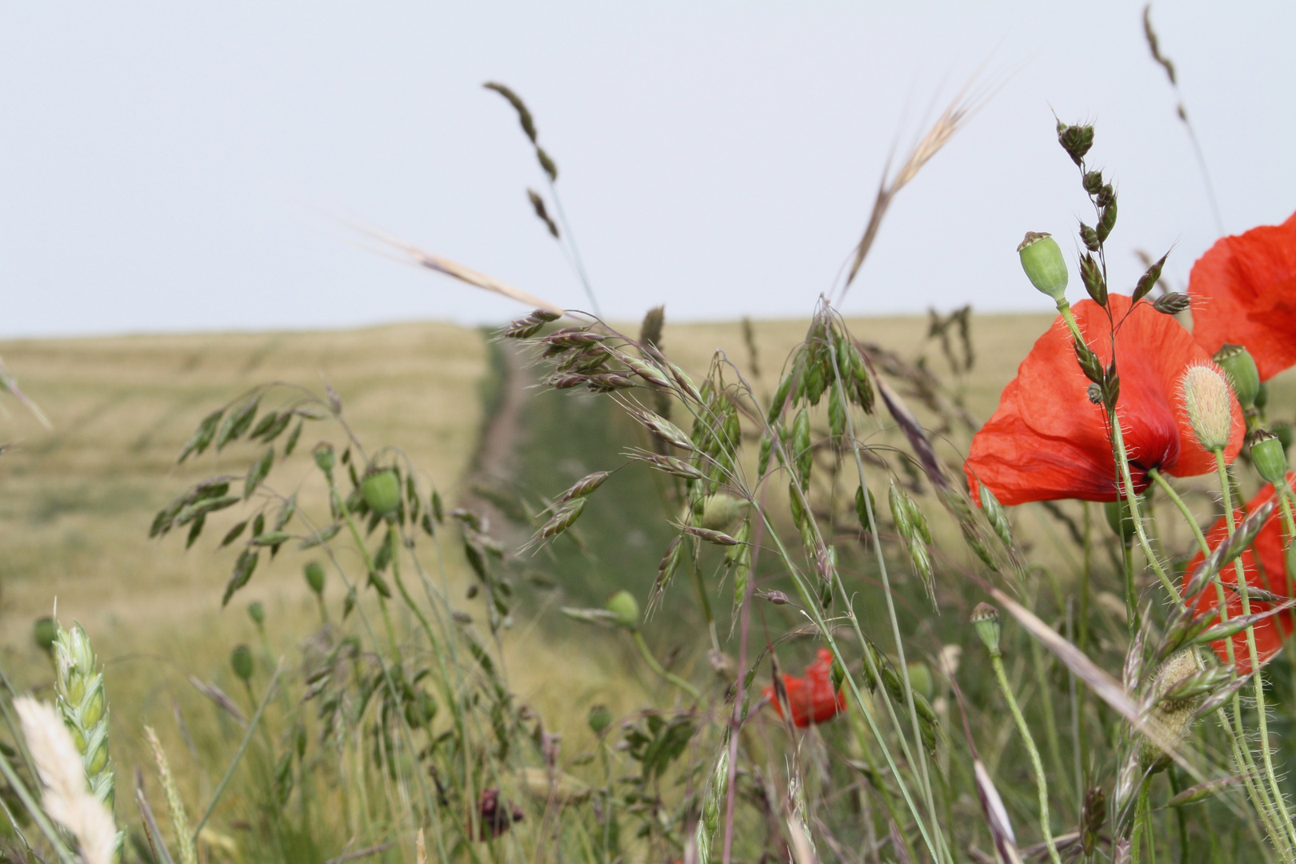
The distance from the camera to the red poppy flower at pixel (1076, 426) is 11 inches.
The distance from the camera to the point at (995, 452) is 11 inches.
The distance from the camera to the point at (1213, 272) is 14 inches.
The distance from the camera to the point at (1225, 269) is 14 inches.
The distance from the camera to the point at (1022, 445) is 11 inches.
